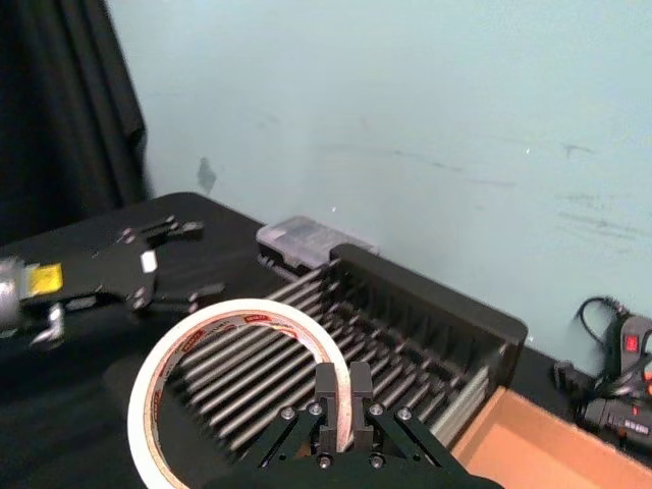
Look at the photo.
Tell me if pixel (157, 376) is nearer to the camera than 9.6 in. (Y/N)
Y
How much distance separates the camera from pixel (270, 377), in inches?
15.2 in
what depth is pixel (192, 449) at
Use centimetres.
24.3 cm
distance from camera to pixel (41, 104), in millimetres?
869 mm
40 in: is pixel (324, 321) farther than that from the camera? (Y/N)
N
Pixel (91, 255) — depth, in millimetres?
343 mm
